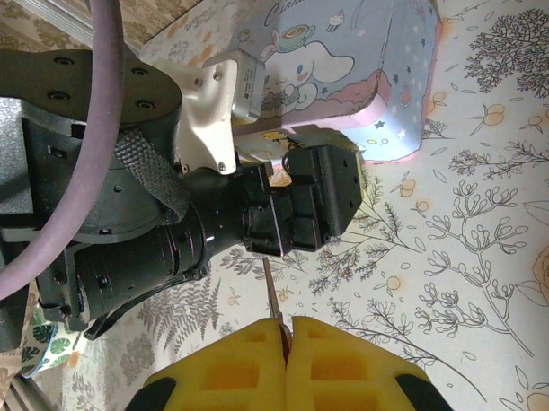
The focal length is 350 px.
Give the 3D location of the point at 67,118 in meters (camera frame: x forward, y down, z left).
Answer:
(0.107, -0.027, 0.063)

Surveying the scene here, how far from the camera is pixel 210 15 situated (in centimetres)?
58.7

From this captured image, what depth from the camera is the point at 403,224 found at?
238mm

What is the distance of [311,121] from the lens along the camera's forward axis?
0.731 ft

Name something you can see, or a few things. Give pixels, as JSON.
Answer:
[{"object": "key", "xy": [271, 298]}]

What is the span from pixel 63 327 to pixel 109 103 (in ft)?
1.626

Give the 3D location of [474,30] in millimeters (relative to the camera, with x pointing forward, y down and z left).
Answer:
(247, -126, -145)

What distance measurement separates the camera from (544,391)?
0.164 m

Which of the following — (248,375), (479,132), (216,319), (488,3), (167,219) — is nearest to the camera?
(248,375)

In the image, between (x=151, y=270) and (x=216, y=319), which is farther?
(x=216, y=319)

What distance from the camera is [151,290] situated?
204 mm

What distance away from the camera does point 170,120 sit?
0.127 metres

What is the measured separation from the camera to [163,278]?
0.628 feet

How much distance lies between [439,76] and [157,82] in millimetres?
210

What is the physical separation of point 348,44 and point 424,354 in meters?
0.196

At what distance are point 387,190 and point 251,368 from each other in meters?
0.209

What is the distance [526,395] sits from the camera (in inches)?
6.60
